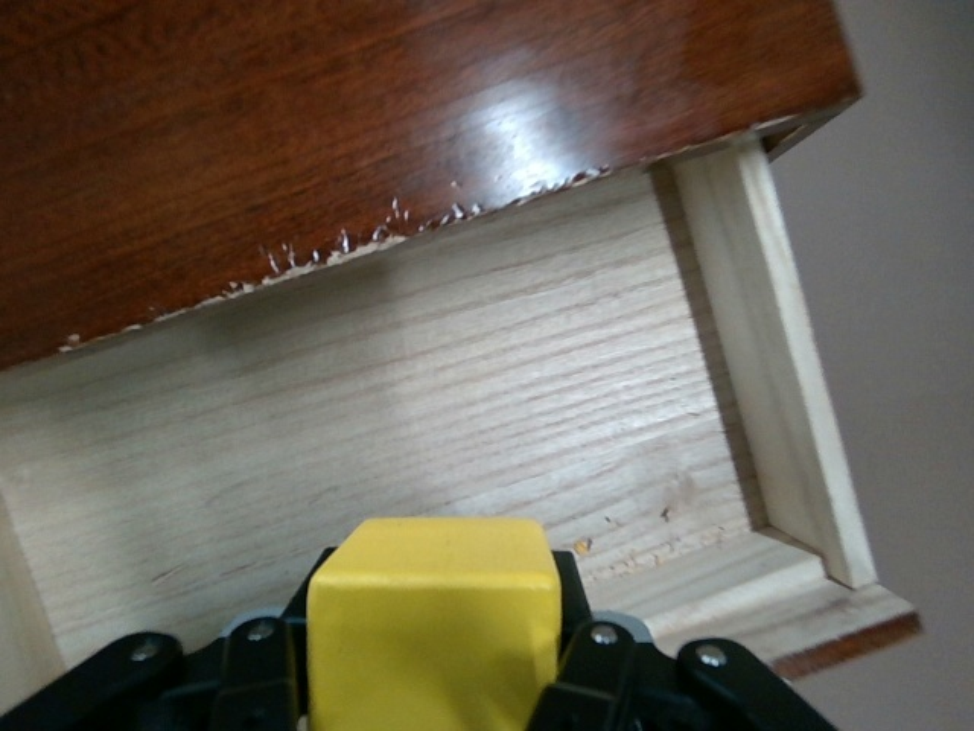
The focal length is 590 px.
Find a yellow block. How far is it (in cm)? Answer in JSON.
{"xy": [434, 612], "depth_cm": 11.4}
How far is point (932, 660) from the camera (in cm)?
38.1
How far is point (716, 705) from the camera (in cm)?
9.5
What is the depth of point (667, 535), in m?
0.26
